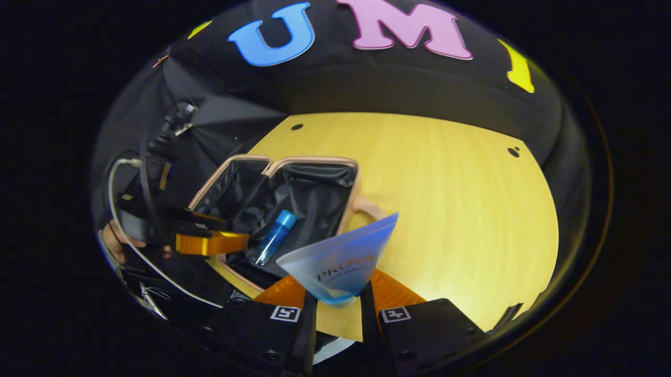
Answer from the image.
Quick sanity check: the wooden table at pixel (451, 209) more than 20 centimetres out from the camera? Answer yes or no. Yes.
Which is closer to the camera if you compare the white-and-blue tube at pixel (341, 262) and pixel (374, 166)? Pretty sure it's the white-and-blue tube at pixel (341, 262).
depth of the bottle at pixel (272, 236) Close to 32 centimetres.
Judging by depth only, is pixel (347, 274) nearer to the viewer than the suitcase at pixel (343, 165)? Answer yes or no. Yes.
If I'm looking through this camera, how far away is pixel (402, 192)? Somewhere near 36 centimetres.
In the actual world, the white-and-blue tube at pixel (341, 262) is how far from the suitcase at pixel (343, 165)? roughly 29 centimetres
